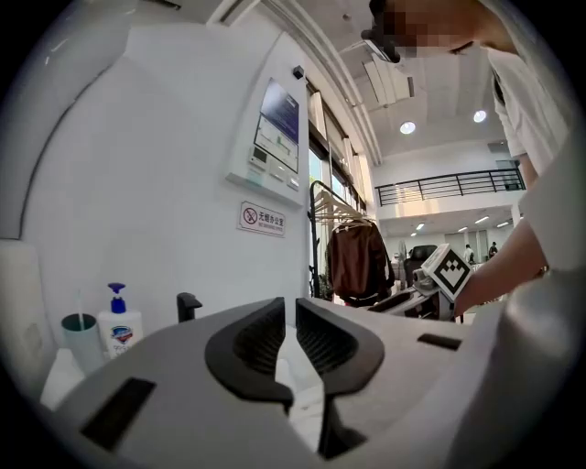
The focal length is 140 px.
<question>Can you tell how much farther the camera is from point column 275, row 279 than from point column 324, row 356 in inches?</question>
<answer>20.4 inches</answer>
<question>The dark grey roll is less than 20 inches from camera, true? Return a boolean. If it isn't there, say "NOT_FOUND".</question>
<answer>NOT_FOUND</answer>
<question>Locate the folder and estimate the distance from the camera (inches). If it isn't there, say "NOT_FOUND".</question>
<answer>NOT_FOUND</answer>
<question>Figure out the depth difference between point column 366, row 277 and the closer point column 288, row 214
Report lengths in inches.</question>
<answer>13.3 inches</answer>
